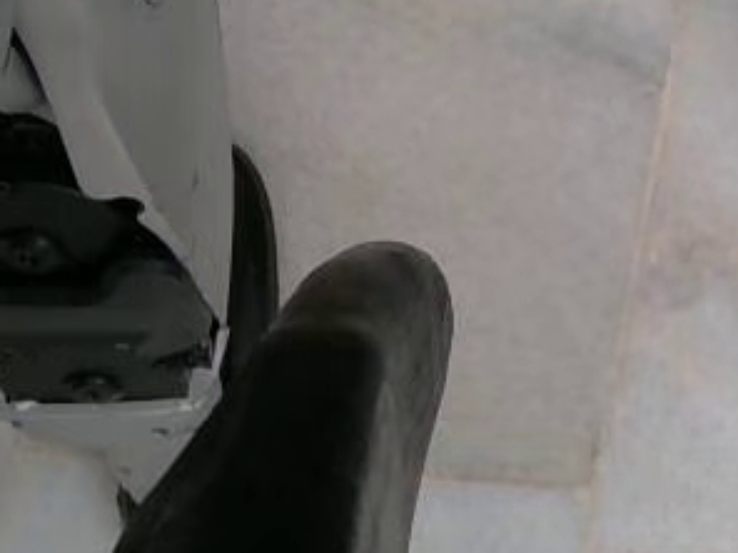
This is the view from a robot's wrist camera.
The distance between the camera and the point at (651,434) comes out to 52.2 centimeters.
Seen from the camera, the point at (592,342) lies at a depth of 51.8 centimeters.
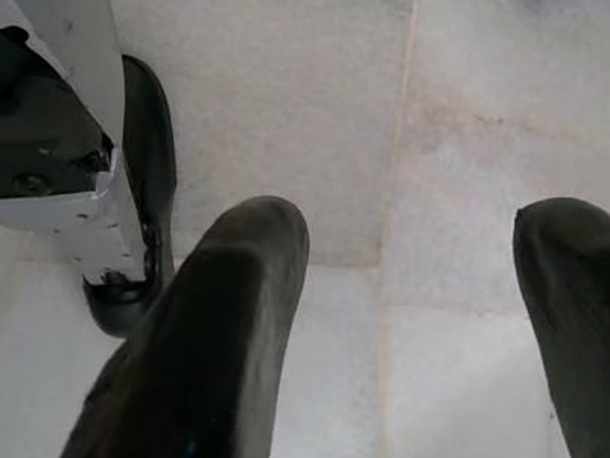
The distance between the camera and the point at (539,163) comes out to 53.2 centimeters.
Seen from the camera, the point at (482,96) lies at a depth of 51.8 centimeters.
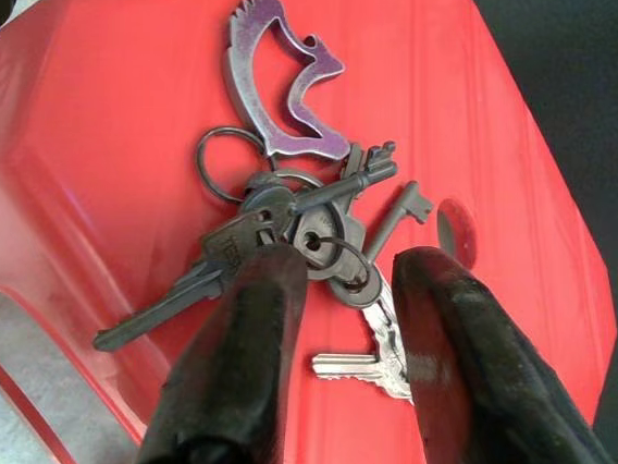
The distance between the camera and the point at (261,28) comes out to 13.5 centimeters.
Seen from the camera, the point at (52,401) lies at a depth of 46.0 centimeters.
